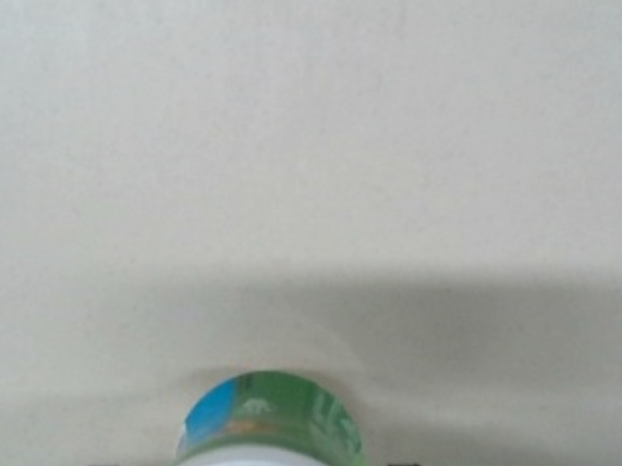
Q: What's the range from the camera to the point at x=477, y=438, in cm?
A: 22.8 cm
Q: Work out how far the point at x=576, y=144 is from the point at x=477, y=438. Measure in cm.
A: 9.0 cm
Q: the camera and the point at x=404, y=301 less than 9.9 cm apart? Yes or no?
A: No
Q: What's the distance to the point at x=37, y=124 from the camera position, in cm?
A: 21.6 cm
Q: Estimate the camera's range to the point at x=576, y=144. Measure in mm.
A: 220 mm
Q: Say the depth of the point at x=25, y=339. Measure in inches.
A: 8.7 in
